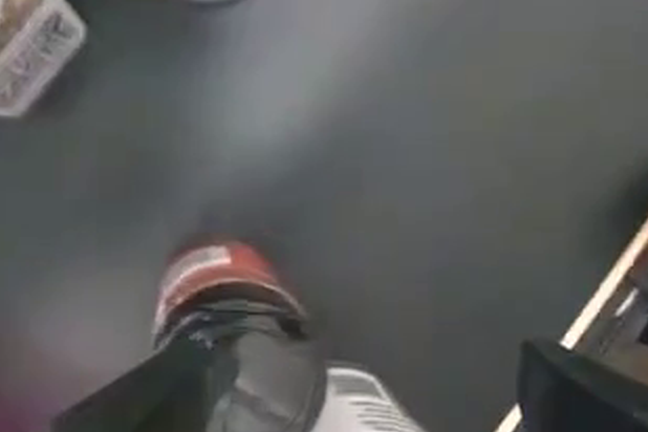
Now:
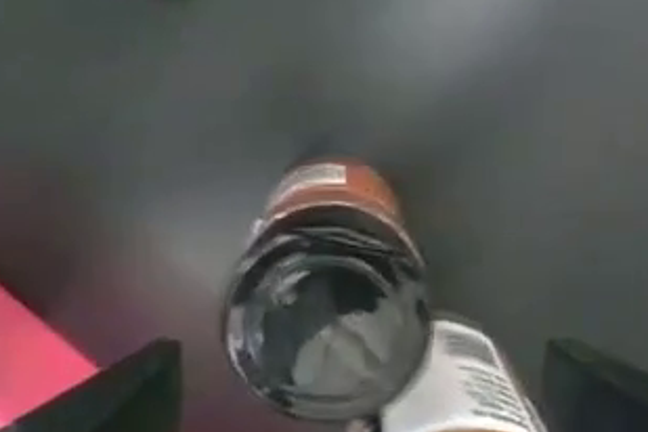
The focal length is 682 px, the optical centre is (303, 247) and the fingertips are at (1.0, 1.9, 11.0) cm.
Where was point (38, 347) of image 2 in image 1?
out of view
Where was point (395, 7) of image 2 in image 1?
[237, 101]
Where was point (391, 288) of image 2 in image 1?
[285, 342]
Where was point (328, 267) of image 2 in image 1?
[228, 334]
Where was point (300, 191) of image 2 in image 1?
[192, 276]
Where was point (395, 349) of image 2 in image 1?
[296, 394]
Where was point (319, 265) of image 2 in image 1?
[221, 334]
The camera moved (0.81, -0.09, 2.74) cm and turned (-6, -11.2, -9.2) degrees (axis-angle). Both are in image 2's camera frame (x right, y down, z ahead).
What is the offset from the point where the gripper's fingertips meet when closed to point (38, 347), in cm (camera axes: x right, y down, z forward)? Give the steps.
In image 1: out of view, so can't triangulate
Estimated depth ~ 23.9 cm
Right of the camera = (x - centre x) * depth / focal length = (38 - 303) * 23.9 / 682 = -9.3 cm
Down from the camera = (y - centre y) * depth / focal length = (347 - 247) * 23.9 / 682 = 3.5 cm
Offset = (right, down, depth) - fingertips = (-9.3, 3.5, 23.9) - (1.0, 1.9, 11.0) = (-10.3, 1.6, 12.9) cm
Would closing now pinch that exact spot? no
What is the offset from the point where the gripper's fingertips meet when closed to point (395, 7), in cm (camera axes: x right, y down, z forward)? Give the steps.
In image 1: (237, 101)
Lens distortion: small, but there's too little parallax to triangulate reliably
Estimated depth ~ 22.2 cm
Right of the camera = (x - centre x) * depth / focal length = (395 - 303) * 22.2 / 682 = 3.0 cm
Down from the camera = (y - centre y) * depth / focal length = (7 - 247) * 22.2 / 682 = -7.8 cm
Offset = (right, down, depth) - fingertips = (3.0, -7.8, 22.2) - (1.0, 1.9, 11.0) = (2.0, -9.7, 11.2) cm
Would closing now pinch that exact spot? no
